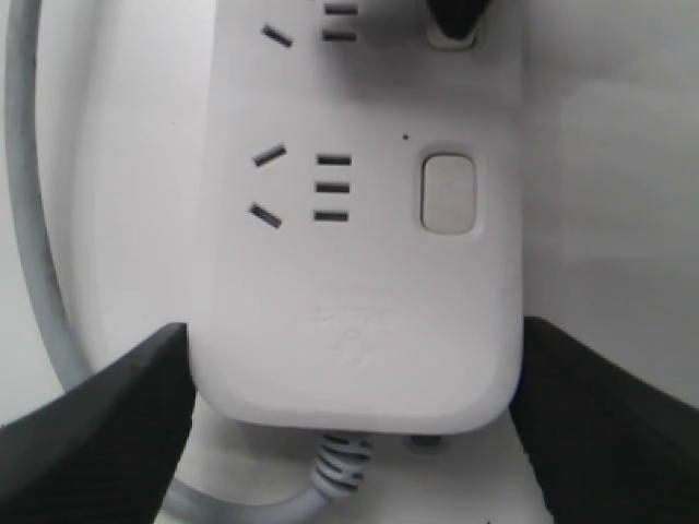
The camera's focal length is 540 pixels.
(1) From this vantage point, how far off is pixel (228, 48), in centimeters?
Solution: Around 12.2 cm.
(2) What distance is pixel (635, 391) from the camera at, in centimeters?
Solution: Around 8.5 cm.
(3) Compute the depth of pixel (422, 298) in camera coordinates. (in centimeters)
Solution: Around 10.9 cm.
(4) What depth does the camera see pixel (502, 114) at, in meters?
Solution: Around 0.116 m.
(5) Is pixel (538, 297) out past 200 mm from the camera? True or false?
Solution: False.
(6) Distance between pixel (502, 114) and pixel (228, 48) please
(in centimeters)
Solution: Around 6.3 cm.
